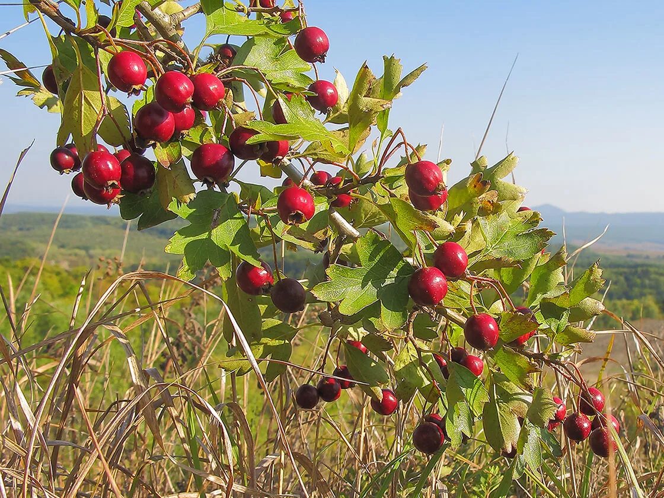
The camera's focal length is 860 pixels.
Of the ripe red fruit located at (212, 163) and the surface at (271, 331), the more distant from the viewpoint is the surface at (271, 331).
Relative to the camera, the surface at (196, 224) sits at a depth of 25 centimetres.
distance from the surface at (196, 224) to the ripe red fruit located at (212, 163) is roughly 2 centimetres
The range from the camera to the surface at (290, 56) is 27 centimetres.
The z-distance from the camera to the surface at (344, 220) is 27 centimetres.
